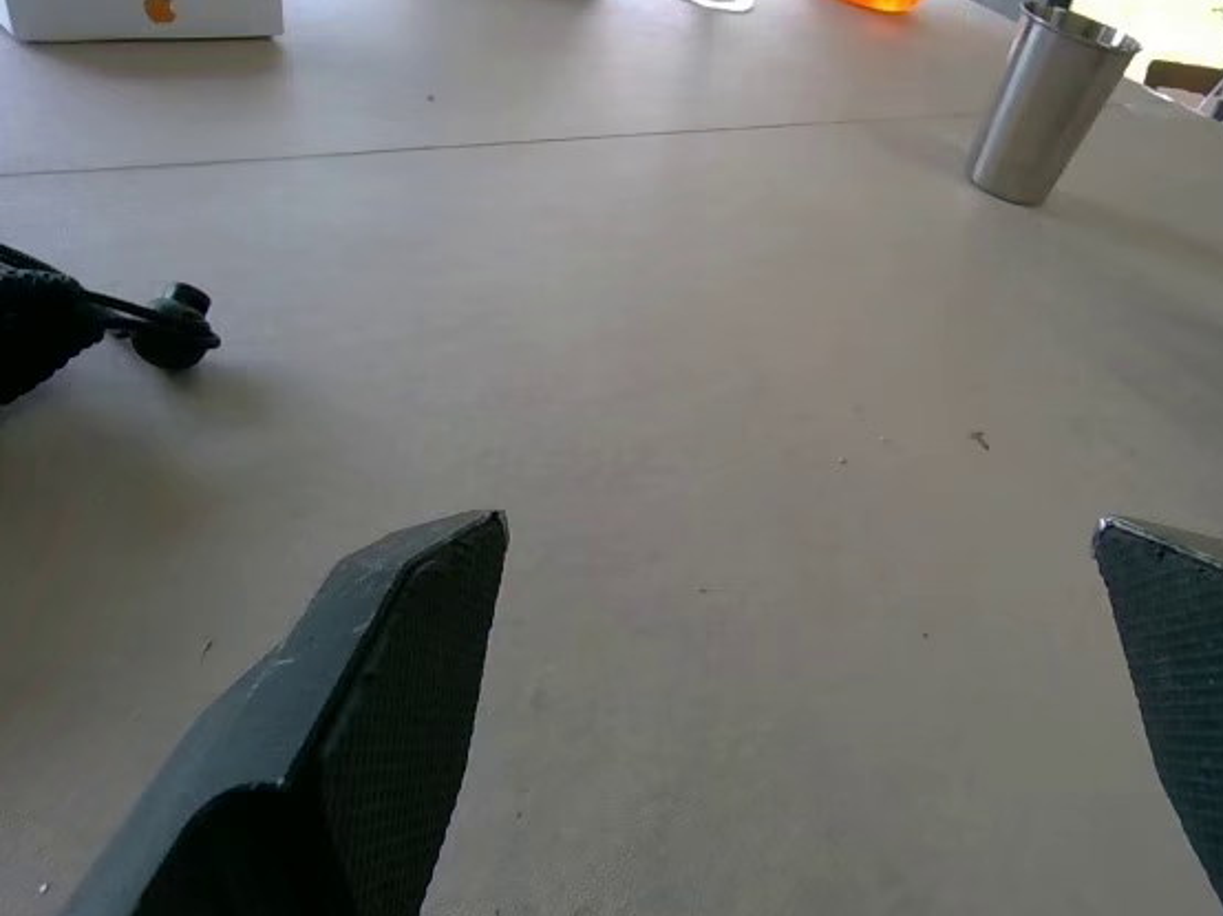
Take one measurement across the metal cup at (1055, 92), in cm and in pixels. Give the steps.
Actual size ≈ 8.7 cm
Edge pixels: (1012, 202), (1085, 18)
Size in the image = sqrt((1085 - 1012)^2 + (202 - 18)^2) = 198 px
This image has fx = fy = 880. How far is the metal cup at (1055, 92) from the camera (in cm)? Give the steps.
Depth = focal length * actual size / size in the image = 880 * 8.7 / 198 = 38.7 cm
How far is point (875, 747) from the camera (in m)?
0.165
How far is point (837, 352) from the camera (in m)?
0.269
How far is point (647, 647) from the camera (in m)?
0.169
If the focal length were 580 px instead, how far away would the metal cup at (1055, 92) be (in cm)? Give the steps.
Depth = focal length * actual size / size in the image = 580 * 8.7 / 198 = 25.5 cm
